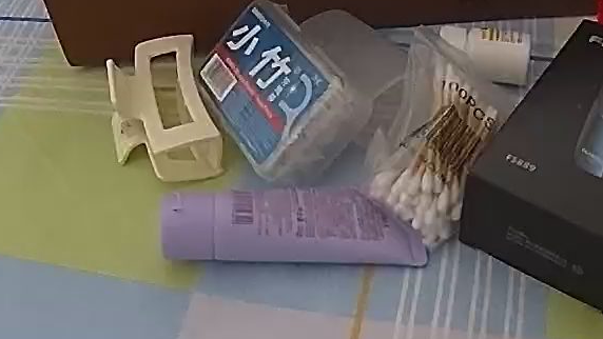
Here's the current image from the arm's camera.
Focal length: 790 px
- With the camera looking straight north, which compass direction, east or west, leads from the purple tube toward the cream hair clip?
= west
- If this photo were flipped upside down, would the purple tube appear below the cream hair clip?
= no
- If someone looks at a mirrored copy of this photo, which side, left or right, should they search for the black carton @ 599,165?
= left
- Consider two statements: the cream hair clip is to the right of the purple tube, and the cream hair clip is to the left of the purple tube. Which statement holds, the second claim or the first claim?
= the second claim
- With col = 1 - int(2 * x / width), which index would the black carton @ 599,165 get, column 1 or column 0?
= column 0
- If each object's y is its pixel distance from the top edge of the image, which is farther from zero, the purple tube or the cream hair clip?
= the purple tube
